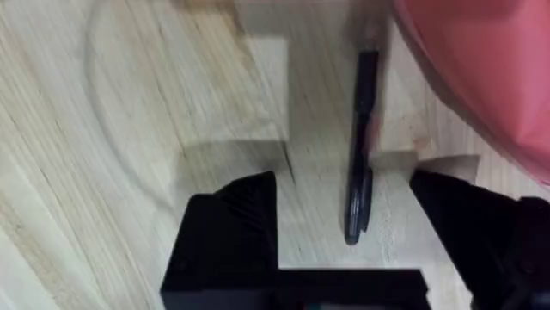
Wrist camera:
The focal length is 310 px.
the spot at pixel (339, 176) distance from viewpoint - 21.0 cm
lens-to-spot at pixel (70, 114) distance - 20.6 cm
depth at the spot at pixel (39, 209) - 23.5 cm
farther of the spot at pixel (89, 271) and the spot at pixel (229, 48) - the spot at pixel (89, 271)
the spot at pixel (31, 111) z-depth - 20.7 cm
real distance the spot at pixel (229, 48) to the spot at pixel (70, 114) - 11.5 cm
